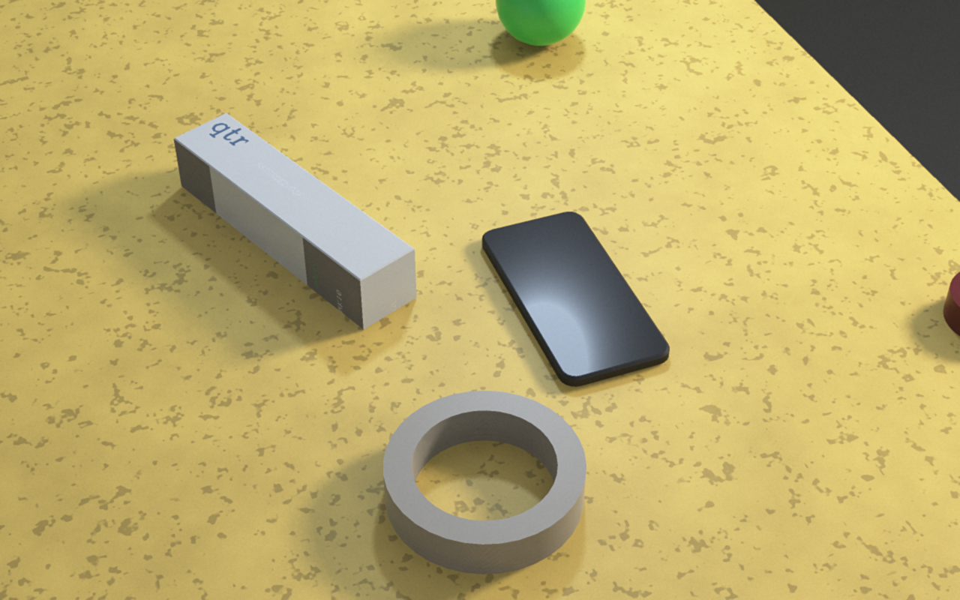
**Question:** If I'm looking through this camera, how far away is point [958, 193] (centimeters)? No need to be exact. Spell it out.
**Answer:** Two hundred forty-five centimetres

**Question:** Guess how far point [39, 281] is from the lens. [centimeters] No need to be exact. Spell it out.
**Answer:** Ninety-two centimetres

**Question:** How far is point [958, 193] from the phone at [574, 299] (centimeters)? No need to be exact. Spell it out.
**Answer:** One hundred seventy-two centimetres

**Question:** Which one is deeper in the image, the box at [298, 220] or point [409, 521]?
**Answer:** The box at [298, 220]

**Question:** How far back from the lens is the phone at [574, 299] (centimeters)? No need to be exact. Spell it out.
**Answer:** Ninety centimetres

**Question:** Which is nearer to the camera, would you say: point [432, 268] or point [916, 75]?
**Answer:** Point [432, 268]

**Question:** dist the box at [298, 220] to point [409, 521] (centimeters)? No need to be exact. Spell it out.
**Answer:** Twenty-three centimetres

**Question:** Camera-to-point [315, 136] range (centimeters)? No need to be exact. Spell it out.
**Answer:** One hundred three centimetres

